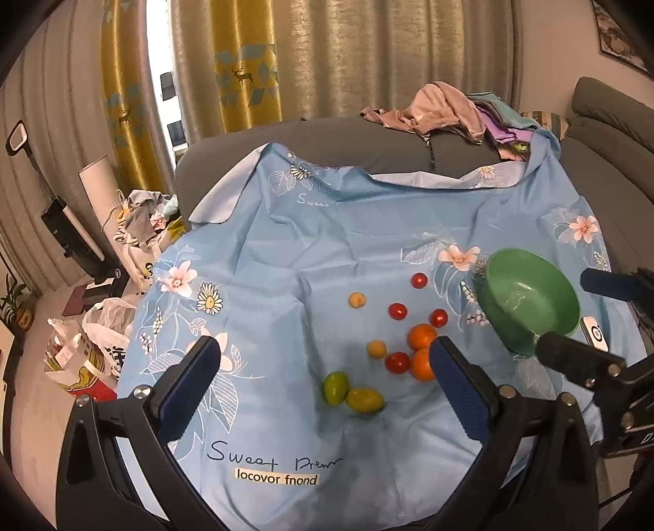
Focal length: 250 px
Along the camera's viewing axis, the spot at pixel [279, 130] is 630 millimeters out.
The range offset of the spot at pixel [196, 332] beyond the spot at pixel [356, 474] is 167 millimeters.
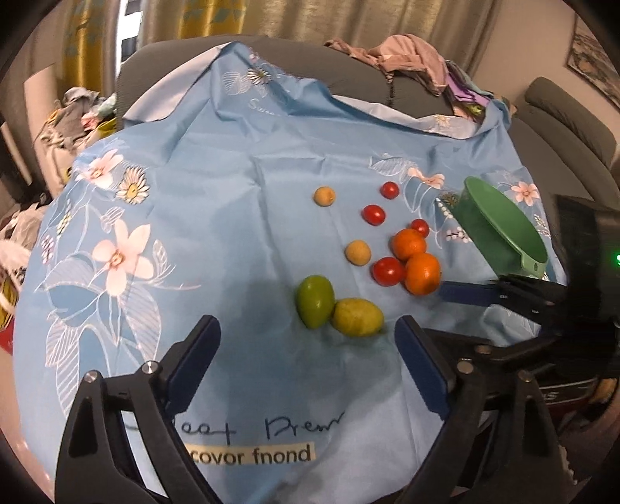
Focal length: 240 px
Along the camera's viewing axis, the spot at pixel [460, 178] is 520 millimeters out.
The range offset of the spot at pixel [324, 134] beyond the spot at pixel [293, 183] is 135 millimeters.
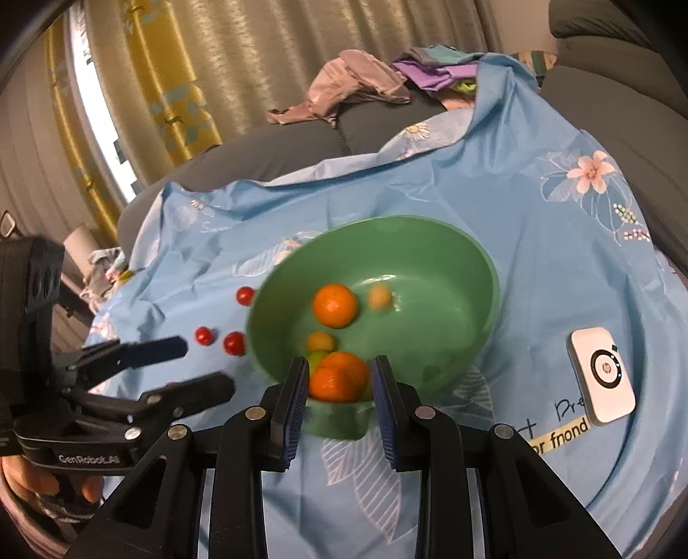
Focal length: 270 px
Along the camera's viewing axis, the spot at pixel [400, 371] is 220 millimeters out.
The range offset of the spot at pixel [267, 157] beyond the spot at pixel [501, 228] is 242 millimeters.
